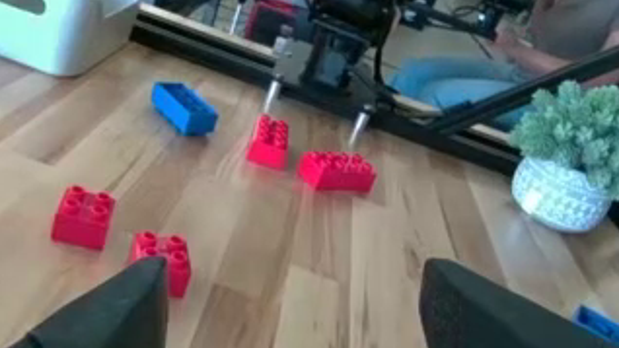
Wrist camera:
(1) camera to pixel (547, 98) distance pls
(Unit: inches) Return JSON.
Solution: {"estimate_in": 25.7}
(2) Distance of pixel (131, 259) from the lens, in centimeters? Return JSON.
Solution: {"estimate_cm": 36.7}
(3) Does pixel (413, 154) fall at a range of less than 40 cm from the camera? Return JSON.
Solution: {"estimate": false}
